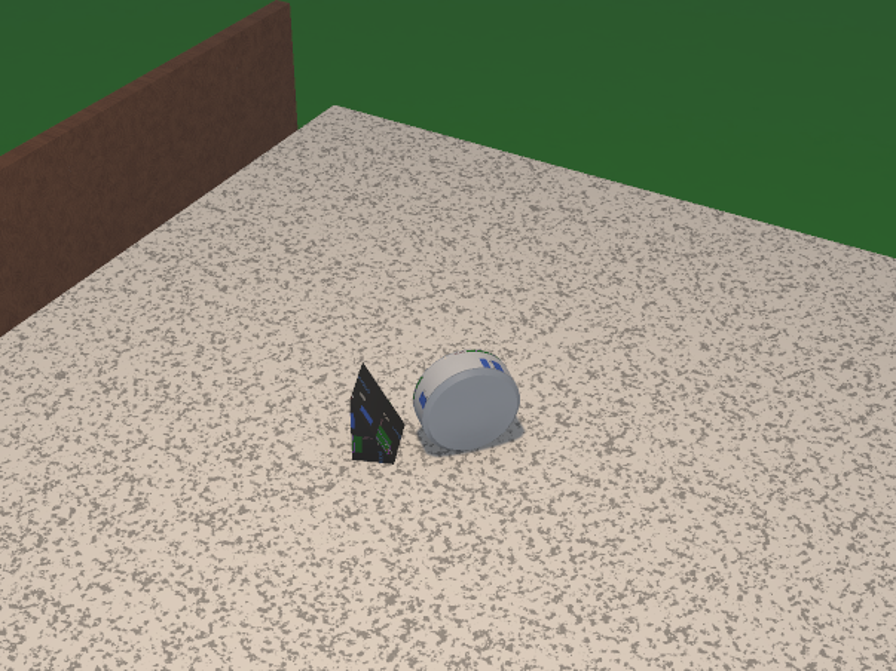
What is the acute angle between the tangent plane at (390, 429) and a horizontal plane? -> 61°
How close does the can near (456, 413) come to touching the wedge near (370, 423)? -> 0.9 inches
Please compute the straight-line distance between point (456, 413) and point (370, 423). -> 2.8 inches
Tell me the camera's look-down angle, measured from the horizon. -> 36°
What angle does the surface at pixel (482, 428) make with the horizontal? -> 90°
